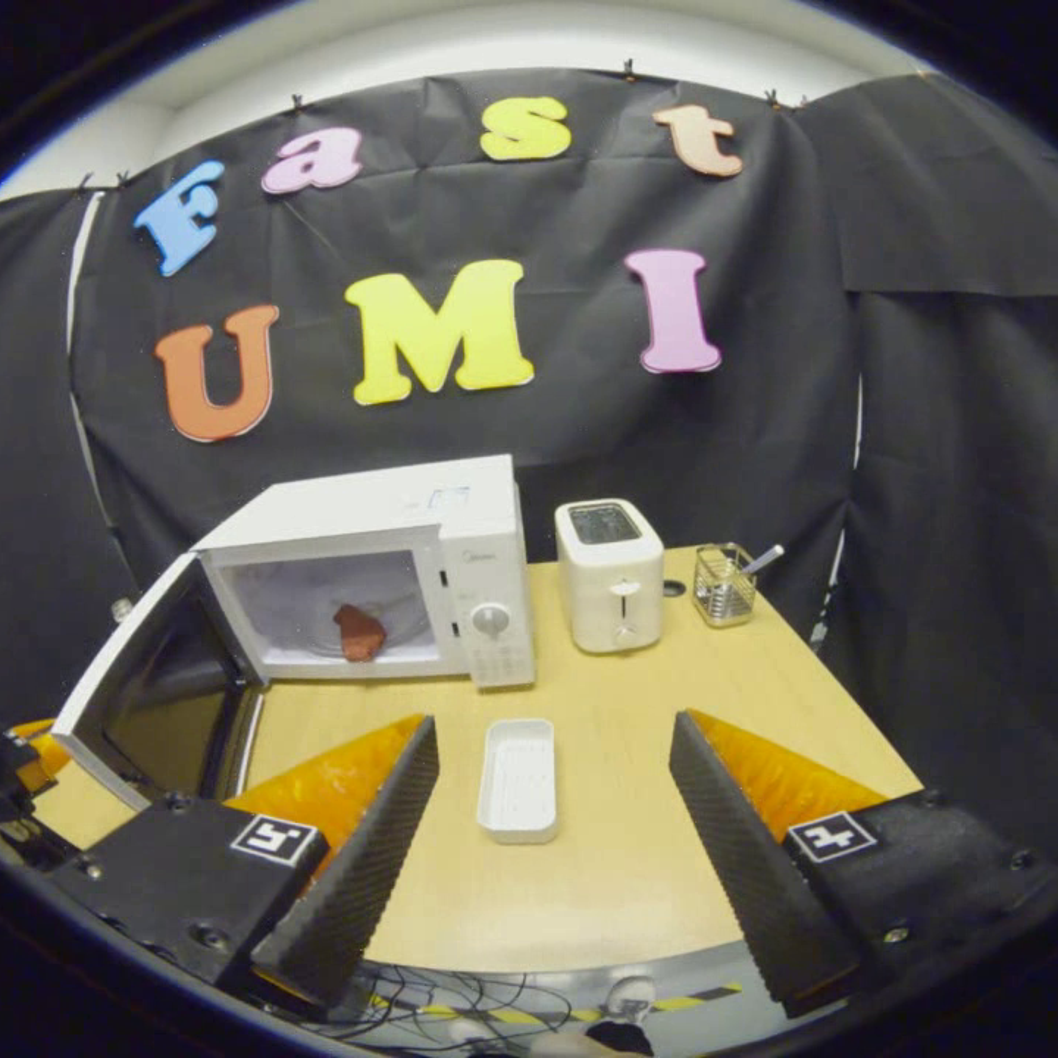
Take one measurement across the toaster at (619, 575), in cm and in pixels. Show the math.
Real size ≈ 12.2 cm
Edges: (568, 581), (663, 570)
Size in pixels = √((663 - 568)² + (581 - 570)²) = 96 px
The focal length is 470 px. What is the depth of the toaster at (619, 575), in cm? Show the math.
Distance from the camera = focal length × real size / size in pixels = 470 × 12.2 / 96 = 59.7 cm
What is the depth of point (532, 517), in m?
0.968
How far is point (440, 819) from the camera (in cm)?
38.2
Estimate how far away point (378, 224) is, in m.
0.708
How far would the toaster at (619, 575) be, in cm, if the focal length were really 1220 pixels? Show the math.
Distance from the camera = focal length × real size / size in pixels = 1220 × 12.2 / 96 = 155.0 cm
